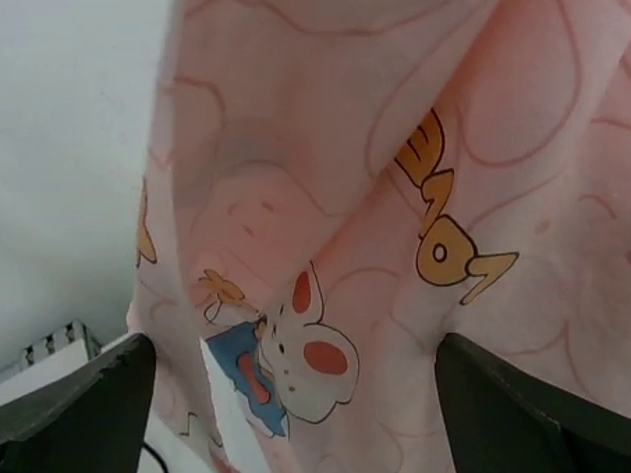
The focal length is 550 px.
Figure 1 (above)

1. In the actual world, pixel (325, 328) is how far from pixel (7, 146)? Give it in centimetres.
55.0 cm
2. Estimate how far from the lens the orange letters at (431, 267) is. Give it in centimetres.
13.6 cm
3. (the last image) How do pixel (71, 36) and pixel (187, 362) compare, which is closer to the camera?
pixel (187, 362)
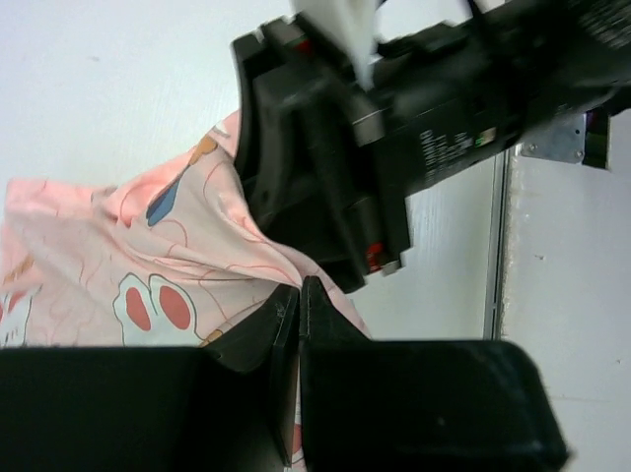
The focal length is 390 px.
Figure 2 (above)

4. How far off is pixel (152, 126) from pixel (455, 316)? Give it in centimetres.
40.6 cm
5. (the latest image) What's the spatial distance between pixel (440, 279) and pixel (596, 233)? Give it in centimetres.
21.0 cm
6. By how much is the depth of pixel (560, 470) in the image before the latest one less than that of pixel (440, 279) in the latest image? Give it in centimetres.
36.8 cm
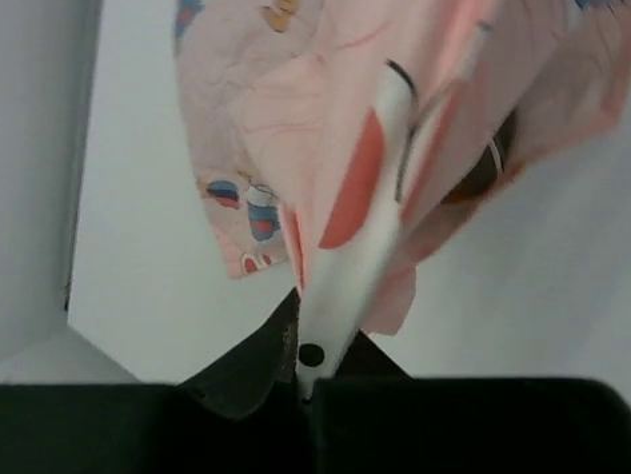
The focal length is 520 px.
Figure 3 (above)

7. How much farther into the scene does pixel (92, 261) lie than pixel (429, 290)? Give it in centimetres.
22.9 cm
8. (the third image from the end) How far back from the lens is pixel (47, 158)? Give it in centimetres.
60.4 cm
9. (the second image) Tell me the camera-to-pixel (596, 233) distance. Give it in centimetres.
46.8 cm
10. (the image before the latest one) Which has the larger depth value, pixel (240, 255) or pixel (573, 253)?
pixel (573, 253)
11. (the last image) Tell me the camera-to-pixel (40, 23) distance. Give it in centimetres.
57.7 cm
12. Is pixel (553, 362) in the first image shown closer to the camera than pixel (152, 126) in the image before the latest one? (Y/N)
Y
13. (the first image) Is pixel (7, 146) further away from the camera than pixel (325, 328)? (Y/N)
Y
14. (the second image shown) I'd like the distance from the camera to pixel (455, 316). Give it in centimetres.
44.4 cm
